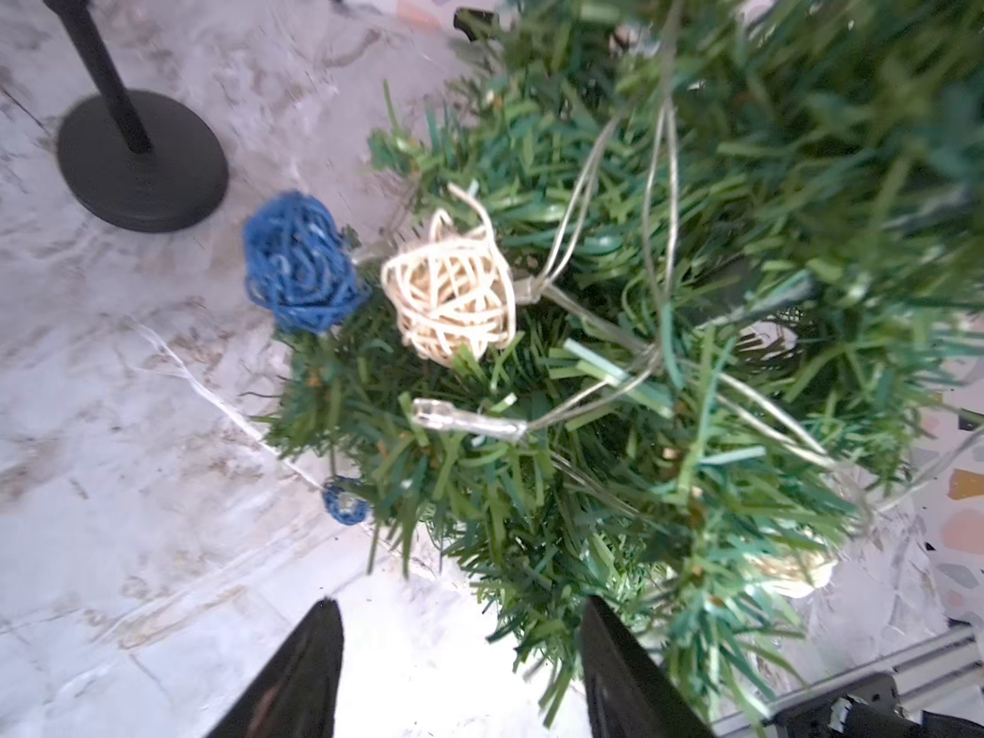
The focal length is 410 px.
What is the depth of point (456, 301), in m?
0.09
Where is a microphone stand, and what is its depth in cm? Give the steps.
Pixel: (142, 166)
Endpoints: (59, 171), (145, 90)
Size in pixels = √((145 − 59)² + (171 − 90)²) = 118 px
Real size ≈ 9.1 cm
Distance from the camera = focal length × real size ÷ size in pixels = 410 × 9.1 ÷ 118 = 31.6 cm
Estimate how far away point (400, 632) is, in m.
0.33
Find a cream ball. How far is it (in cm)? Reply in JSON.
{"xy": [449, 295], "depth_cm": 9.3}
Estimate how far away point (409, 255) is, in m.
0.09
